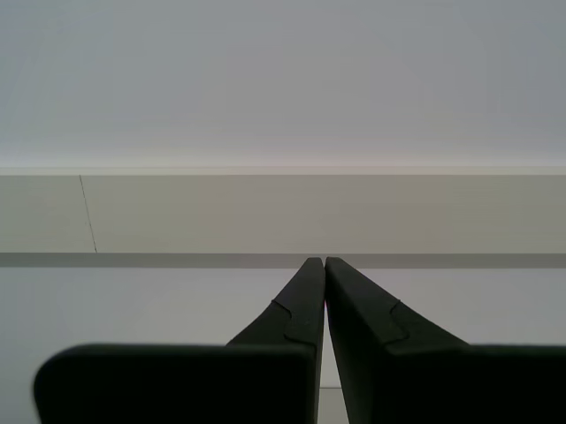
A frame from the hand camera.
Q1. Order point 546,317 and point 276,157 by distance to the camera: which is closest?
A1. point 276,157

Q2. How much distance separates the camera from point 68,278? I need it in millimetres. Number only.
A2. 533

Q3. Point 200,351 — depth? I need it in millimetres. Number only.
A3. 34

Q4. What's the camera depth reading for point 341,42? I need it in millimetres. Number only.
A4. 422

